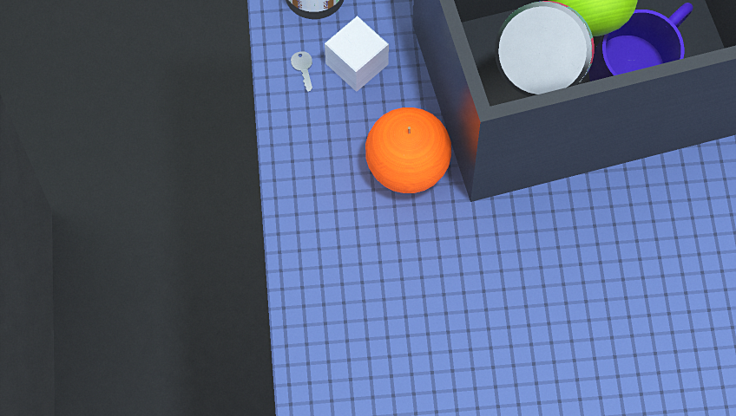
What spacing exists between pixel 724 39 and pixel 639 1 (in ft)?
0.305

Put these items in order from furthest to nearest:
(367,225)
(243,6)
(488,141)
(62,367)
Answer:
(243,6) > (62,367) > (367,225) > (488,141)

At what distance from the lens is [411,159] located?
1.545 meters

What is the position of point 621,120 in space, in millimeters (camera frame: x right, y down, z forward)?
(228, -79, 1524)

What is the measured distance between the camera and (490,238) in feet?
5.206

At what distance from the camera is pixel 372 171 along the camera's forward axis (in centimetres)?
157.3

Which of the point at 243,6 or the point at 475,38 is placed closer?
the point at 475,38

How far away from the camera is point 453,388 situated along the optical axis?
1.528 metres

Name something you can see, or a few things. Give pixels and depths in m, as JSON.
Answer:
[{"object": "can", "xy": [543, 48], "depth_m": 1.477}, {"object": "key", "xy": [303, 67], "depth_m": 1.657}]

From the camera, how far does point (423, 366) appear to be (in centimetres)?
153.7

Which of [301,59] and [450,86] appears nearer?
[450,86]

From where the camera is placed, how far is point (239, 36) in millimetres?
2505

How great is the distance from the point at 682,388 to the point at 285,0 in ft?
1.789

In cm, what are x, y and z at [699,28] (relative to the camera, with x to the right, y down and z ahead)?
(32.8, -17.8, 167.3)

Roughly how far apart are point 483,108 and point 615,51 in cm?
23.5

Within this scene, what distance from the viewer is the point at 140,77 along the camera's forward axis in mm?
2478

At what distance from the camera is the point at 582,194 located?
1.605 m

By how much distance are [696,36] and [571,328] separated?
333 mm
